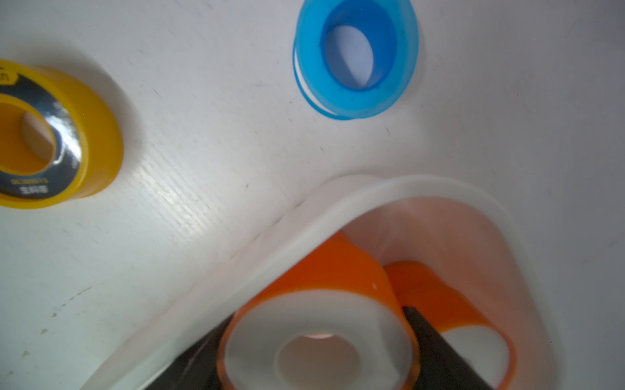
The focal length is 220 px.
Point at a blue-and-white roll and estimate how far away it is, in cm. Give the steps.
Pixel: (403, 60)
Opposite edges: (293, 60), (417, 60)
Size in pixels = 417 − 293 = 124 px
Actual size ≈ 5.5 cm
Depth = focal length × actual size / size in pixels = 220 × 5.5 / 124 = 9.8 cm
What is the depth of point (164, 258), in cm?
12.4
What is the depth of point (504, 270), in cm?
9.2
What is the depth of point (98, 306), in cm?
12.5
